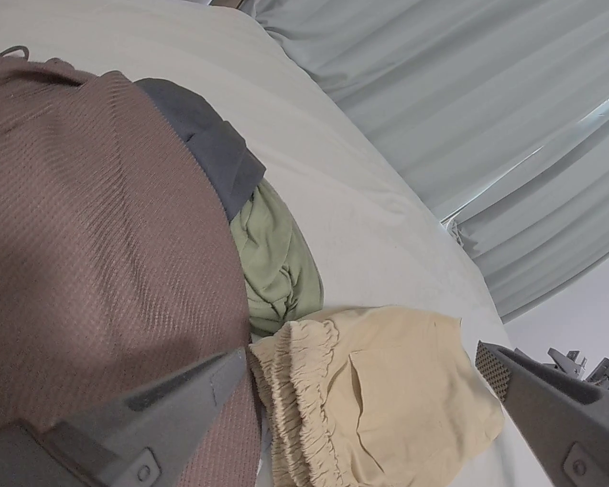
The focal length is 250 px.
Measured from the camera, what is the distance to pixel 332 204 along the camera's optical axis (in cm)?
39.3

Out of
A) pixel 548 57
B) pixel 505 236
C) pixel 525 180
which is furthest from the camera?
pixel 505 236

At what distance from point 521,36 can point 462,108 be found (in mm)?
435

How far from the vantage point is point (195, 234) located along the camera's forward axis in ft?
0.484

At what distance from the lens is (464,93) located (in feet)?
2.634

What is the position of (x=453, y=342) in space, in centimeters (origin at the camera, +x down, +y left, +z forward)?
(20.3, -28.3, 41.3)

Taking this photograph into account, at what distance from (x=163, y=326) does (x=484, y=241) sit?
1646 millimetres

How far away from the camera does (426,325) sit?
369 millimetres

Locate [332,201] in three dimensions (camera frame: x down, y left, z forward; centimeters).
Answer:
(-6.7, -4.5, 39.6)

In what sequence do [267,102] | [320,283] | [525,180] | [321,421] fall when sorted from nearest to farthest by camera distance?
[321,421], [320,283], [267,102], [525,180]

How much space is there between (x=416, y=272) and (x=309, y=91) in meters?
0.644

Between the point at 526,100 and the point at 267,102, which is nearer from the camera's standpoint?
the point at 267,102

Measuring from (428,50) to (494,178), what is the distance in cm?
72.7

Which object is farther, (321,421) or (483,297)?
(483,297)

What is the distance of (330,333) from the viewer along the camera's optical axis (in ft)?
0.470

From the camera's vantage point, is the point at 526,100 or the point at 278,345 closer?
the point at 278,345

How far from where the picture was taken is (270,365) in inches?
5.53

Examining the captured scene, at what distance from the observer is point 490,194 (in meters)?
1.082

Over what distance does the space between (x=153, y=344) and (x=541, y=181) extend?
1.627 metres

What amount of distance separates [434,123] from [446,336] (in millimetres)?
942

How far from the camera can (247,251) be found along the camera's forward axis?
0.605 feet

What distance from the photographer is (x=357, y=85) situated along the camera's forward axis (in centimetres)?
90.3

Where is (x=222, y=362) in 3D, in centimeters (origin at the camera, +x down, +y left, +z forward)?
(4.4, 3.2, 8.8)
